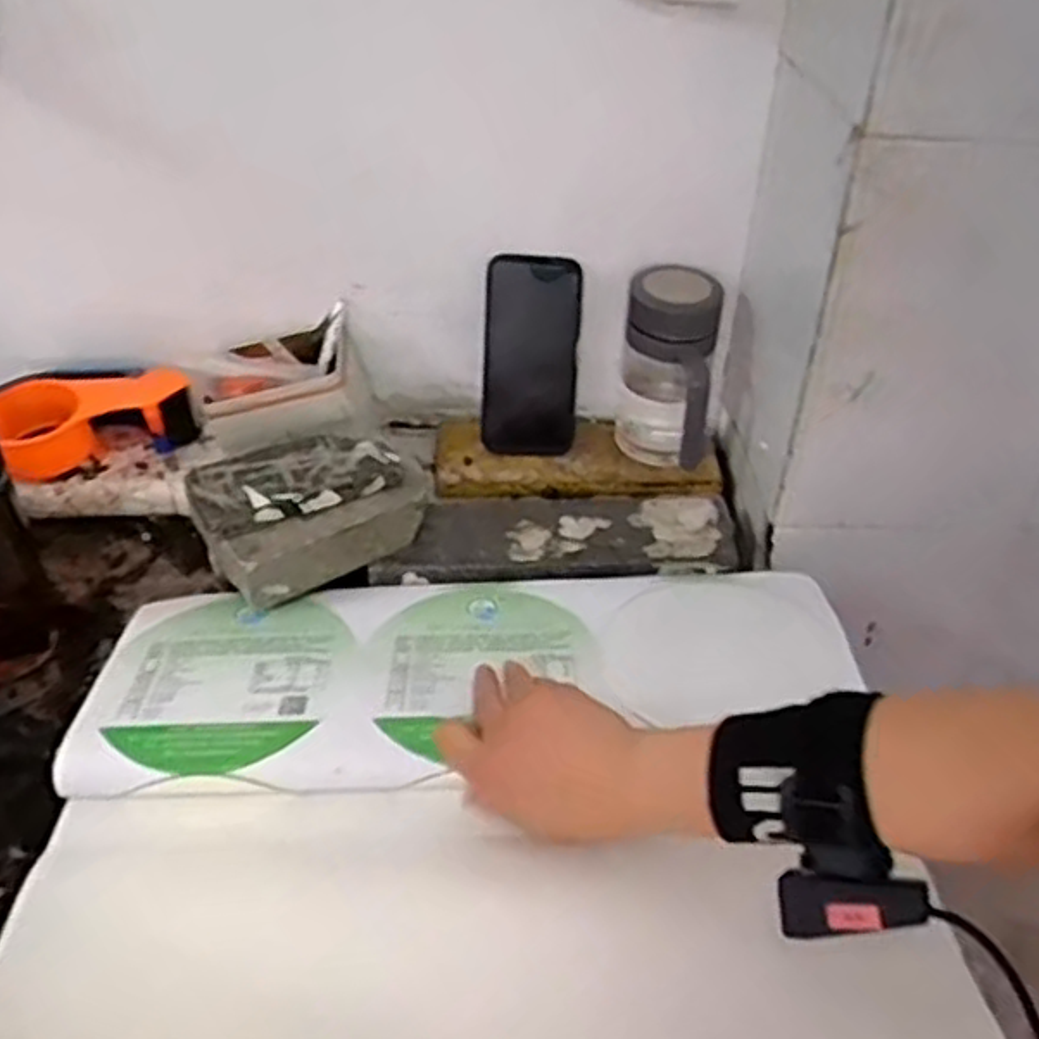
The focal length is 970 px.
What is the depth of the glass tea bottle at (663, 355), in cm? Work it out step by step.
Edge pixels: (678, 263), (658, 466)
Actual span parallel to the image plane: about 16.7 cm
Apparent span = sqrt((678 - 658)^2 + (466 - 263)^2) = 204 px
Depth = focal length * actual span / apparent span = 970 * 16.7 / 204 = 79.4 cm
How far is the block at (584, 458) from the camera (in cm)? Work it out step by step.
Edge pixels: (433, 458), (718, 458)
Actual span parallel to the image plane: about 24.8 cm
Apparent span = 718 - 433 = 285 px
Depth = focal length * actual span / apparent span = 970 * 24.8 / 285 = 84.4 cm
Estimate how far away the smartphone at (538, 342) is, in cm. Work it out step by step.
Edge pixels: (534, 255), (525, 455)
Actual span parallel to the image plane: about 17.0 cm
Apparent span = sqrt((534 - 525)^2 + (455 - 255)^2) = 200 px
Depth = focal length * actual span / apparent span = 970 * 17.0 / 200 = 82.5 cm
